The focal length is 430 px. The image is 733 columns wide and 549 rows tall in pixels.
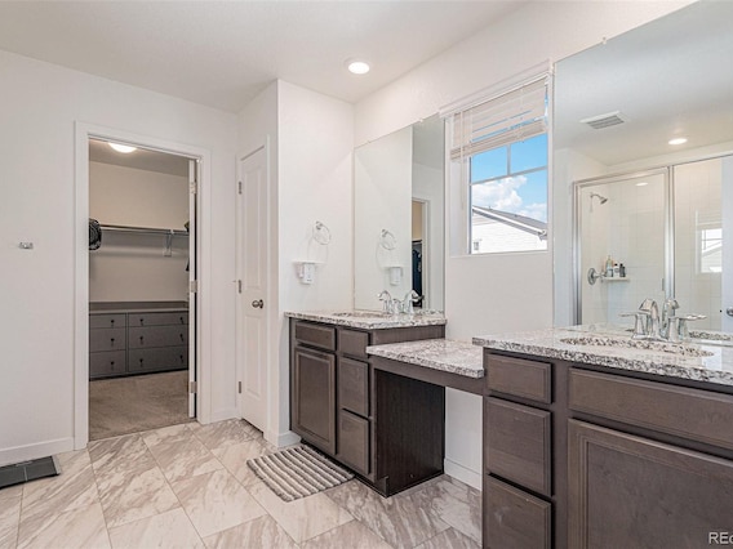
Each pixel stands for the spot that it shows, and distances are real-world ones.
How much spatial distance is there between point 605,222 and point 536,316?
1.74 feet

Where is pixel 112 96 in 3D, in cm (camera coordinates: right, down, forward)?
(-179, -127, 310)

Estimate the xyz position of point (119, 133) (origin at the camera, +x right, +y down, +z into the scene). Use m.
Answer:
(-1.76, -1.01, 3.12)

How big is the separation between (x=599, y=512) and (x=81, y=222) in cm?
329

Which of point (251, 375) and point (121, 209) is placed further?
point (121, 209)

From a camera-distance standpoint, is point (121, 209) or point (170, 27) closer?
point (170, 27)

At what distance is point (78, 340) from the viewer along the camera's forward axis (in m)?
2.94

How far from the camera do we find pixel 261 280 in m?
3.20

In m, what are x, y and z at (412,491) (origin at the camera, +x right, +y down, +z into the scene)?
(0.25, 1.16, 2.28)

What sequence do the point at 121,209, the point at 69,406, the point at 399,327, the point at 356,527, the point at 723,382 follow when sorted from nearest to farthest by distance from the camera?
the point at 723,382 → the point at 356,527 → the point at 399,327 → the point at 69,406 → the point at 121,209

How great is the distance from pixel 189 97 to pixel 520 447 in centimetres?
330

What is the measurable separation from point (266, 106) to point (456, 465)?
273 cm

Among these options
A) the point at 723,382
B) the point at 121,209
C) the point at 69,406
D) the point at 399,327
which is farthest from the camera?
the point at 121,209

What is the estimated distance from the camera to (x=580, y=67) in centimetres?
189

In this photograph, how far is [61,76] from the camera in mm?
2904

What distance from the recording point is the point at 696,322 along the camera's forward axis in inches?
61.4

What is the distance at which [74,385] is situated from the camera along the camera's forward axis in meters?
2.92

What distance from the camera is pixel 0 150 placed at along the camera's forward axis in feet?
8.87

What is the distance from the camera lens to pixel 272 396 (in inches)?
119

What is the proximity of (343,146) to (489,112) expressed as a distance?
132cm

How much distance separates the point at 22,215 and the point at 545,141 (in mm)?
3118

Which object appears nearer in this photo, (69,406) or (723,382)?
(723,382)

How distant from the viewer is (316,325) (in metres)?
2.71
